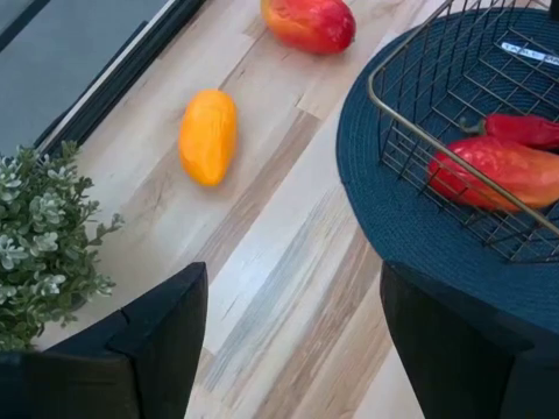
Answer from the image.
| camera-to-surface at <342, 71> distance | 45 cm |
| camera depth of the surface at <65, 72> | 153 cm |
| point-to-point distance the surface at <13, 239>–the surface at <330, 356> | 27 cm |
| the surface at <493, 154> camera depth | 35 cm |
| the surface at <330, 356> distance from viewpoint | 35 cm |
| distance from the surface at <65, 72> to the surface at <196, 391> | 162 cm |
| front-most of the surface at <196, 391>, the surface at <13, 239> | the surface at <13, 239> |
